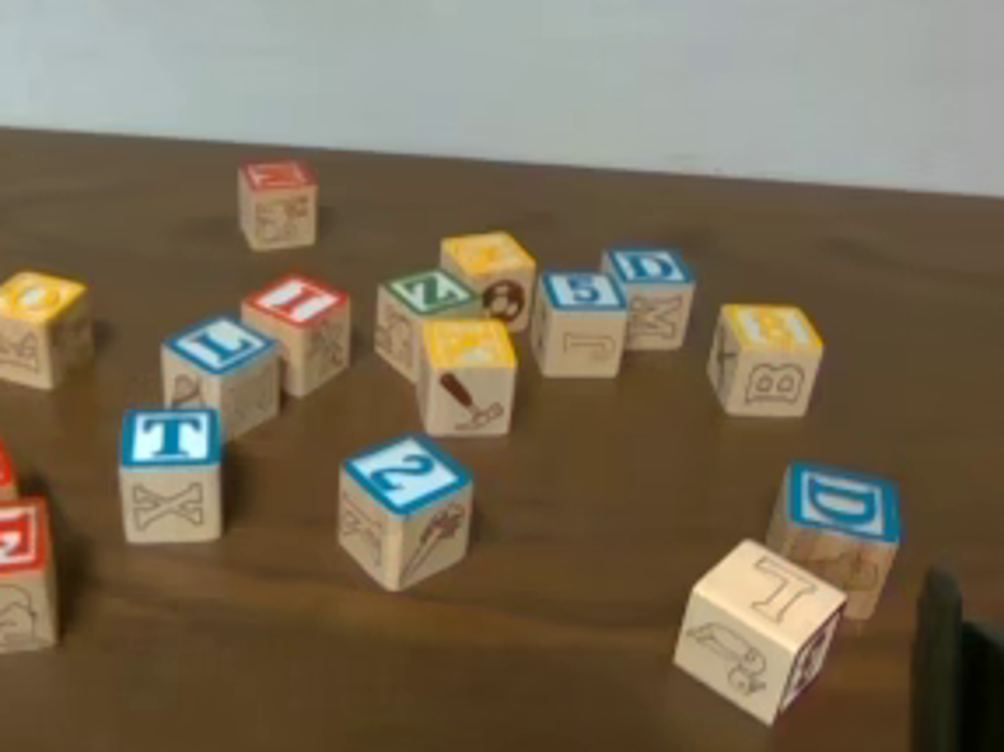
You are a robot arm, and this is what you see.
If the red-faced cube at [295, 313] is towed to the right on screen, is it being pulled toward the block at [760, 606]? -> yes
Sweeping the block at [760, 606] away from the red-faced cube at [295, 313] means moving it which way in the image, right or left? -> right
